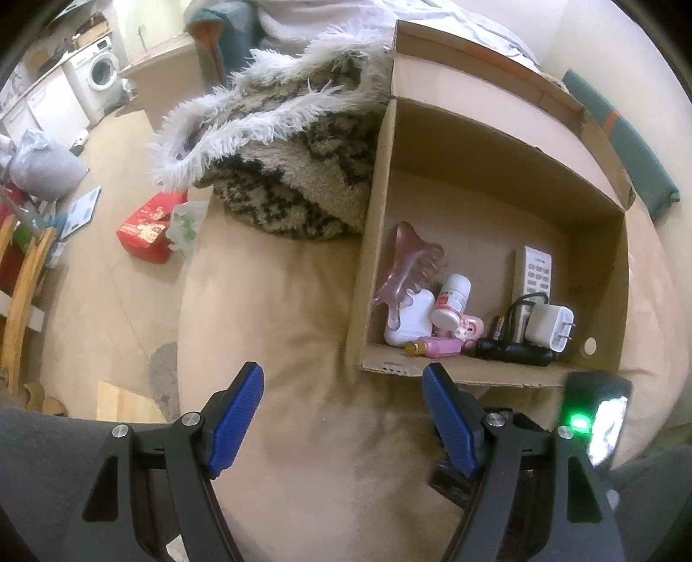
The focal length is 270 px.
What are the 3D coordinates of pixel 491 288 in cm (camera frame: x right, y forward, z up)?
(15.3, 24.6, 0.6)

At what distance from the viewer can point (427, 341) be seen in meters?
0.20

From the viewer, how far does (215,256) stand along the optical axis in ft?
0.83

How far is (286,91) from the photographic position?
0.724 feet

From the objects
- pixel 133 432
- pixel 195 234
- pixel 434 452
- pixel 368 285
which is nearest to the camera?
pixel 133 432

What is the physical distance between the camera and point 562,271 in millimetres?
249

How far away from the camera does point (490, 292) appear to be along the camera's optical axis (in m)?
0.24

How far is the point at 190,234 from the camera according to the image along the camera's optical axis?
23.97 inches

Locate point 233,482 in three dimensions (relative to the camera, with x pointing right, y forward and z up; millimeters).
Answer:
(-94, 173, -162)

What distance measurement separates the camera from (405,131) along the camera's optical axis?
181mm

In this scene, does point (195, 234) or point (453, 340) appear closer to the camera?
point (453, 340)

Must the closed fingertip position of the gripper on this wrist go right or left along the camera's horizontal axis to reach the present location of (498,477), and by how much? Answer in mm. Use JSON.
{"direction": "right", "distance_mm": 38}

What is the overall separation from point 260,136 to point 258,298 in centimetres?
15.1

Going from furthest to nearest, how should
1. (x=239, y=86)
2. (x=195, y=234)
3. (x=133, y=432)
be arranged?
(x=195, y=234) > (x=239, y=86) > (x=133, y=432)

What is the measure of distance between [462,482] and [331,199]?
24.1cm

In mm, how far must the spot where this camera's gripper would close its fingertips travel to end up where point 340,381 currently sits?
94

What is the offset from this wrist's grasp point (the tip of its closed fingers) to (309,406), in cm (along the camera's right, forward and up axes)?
(-2.8, 7.5, -5.9)

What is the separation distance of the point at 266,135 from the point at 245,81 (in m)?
0.13

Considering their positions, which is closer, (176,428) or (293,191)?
(176,428)

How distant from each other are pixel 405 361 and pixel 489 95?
0.27 meters

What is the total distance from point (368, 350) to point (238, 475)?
158mm

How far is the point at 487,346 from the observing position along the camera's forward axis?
0.721 feet

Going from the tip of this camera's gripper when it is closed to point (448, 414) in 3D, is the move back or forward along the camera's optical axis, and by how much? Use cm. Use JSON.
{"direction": "back", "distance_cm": 5.1}

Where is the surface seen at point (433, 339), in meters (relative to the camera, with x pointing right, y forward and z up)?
(0.072, 0.201, -0.036)

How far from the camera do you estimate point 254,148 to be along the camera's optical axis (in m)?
0.21

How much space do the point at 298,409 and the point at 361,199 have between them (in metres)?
0.19

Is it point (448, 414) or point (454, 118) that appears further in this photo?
point (454, 118)
